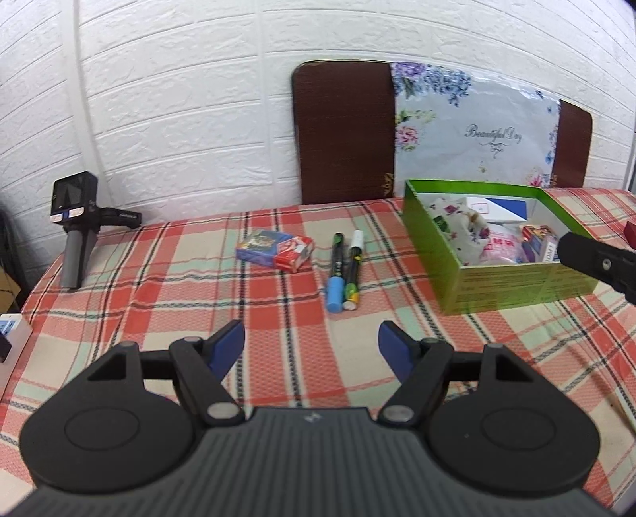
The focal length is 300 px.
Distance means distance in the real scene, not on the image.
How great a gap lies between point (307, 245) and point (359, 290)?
95 millimetres

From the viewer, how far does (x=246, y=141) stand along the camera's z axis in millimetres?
461

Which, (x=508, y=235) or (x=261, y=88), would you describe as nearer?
(x=508, y=235)

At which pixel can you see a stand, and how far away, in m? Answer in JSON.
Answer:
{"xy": [76, 231], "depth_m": 0.352}

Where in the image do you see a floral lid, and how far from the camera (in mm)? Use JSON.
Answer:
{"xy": [473, 131], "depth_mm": 473}

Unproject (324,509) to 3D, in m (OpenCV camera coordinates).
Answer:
(0.002, 0.040, 0.035)

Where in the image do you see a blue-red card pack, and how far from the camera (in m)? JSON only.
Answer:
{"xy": [275, 251], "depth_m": 0.373}

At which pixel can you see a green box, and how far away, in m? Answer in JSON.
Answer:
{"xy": [513, 289], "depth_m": 0.265}

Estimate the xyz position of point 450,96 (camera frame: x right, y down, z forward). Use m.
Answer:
(0.252, -0.284, 0.432)

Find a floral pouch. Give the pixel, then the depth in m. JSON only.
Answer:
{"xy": [457, 223], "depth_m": 0.306}

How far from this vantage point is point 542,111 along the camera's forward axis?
45.6 cm

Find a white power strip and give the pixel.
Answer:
(10,334)

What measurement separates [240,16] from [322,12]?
12.8 cm

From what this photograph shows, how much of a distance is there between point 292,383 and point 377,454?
8.17 inches

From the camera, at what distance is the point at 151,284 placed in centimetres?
34.4

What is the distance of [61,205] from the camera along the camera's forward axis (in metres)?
0.335

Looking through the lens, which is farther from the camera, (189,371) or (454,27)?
(454,27)

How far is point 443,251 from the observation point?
0.941 ft

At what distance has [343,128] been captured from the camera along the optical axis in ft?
1.486

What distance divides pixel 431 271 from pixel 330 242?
0.147 metres

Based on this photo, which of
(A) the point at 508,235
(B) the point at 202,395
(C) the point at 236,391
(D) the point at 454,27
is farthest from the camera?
(D) the point at 454,27

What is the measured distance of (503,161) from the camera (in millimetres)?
515

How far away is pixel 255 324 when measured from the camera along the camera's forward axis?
0.295 meters
